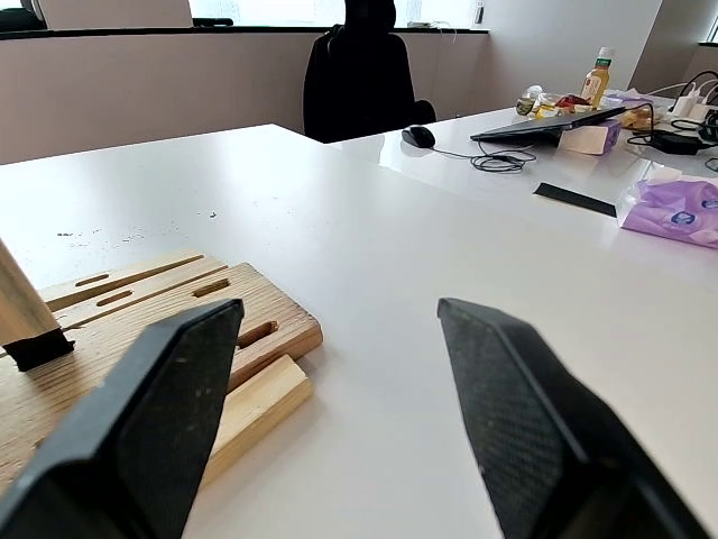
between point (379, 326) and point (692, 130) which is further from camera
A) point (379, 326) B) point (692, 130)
B) point (692, 130)
